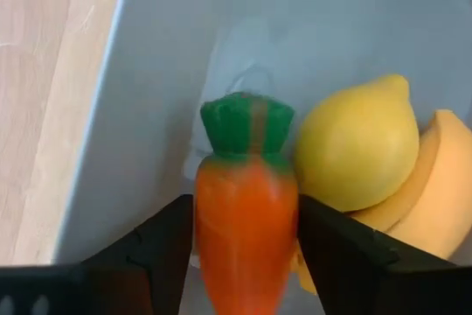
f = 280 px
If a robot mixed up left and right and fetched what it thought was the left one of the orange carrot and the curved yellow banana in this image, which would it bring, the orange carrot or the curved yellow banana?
the curved yellow banana
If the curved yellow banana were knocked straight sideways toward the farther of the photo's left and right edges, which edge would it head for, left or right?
left
